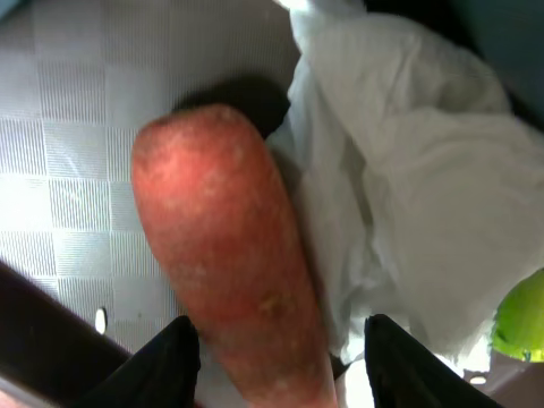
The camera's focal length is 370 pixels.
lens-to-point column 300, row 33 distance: 2.9 inches
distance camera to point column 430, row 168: 3.0 inches
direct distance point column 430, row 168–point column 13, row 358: 3.8 inches
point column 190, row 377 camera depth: 3.5 inches
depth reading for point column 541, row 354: 3.9 inches
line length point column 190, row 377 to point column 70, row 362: 1.1 inches
